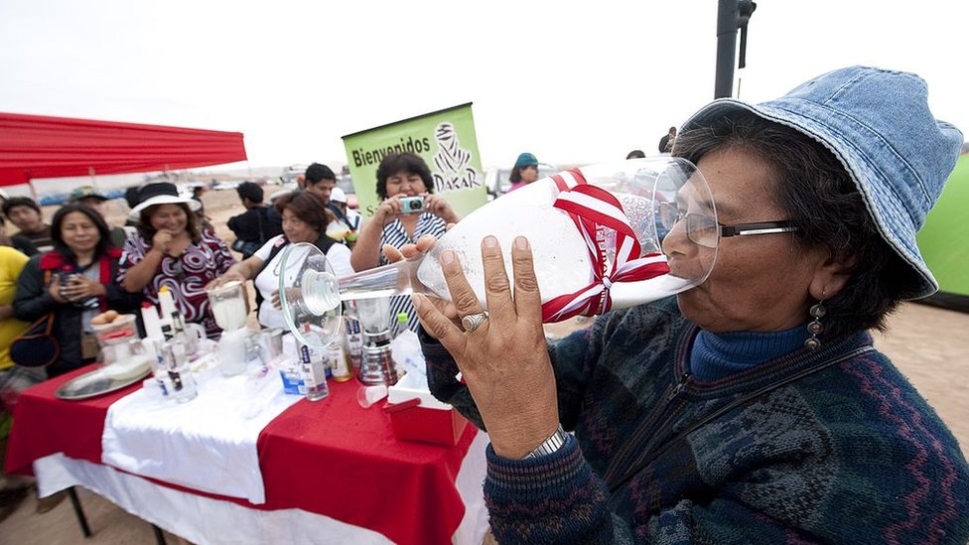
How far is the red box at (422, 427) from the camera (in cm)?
151.7
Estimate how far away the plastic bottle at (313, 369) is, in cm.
187.4
